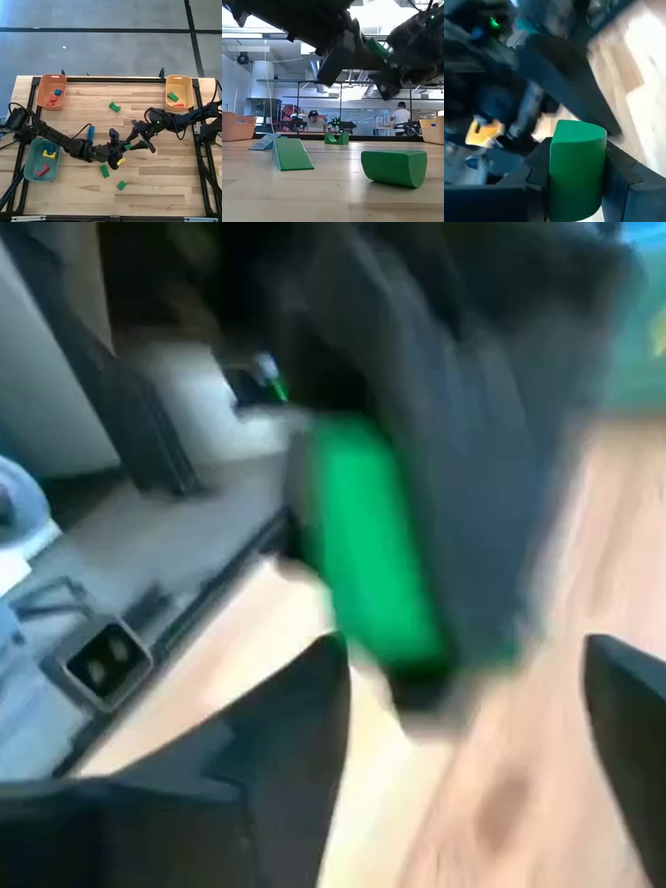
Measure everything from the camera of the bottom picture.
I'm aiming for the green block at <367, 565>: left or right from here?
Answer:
left
